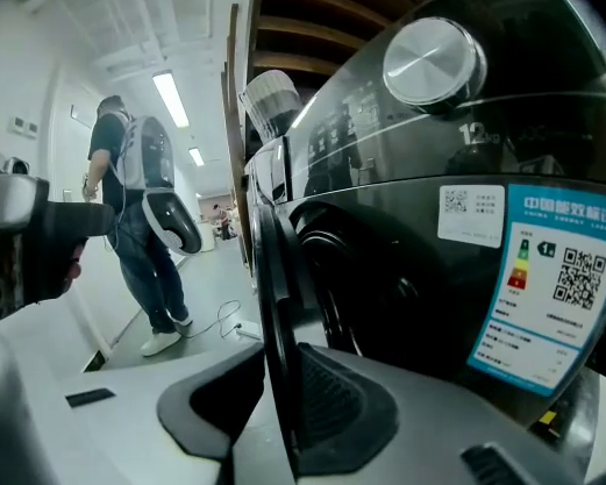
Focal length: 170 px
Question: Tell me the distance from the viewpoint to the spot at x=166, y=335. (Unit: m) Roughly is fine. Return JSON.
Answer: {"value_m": 0.87}

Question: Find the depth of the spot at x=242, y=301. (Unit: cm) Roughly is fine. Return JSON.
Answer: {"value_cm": 138}

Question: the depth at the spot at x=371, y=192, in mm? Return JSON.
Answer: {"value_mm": 153}

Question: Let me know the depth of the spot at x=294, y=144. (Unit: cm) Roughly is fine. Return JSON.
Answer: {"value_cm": 29}

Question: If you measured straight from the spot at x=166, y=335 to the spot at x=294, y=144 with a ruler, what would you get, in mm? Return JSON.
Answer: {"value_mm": 1316}

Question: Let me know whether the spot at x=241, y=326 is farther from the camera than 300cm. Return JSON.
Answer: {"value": false}

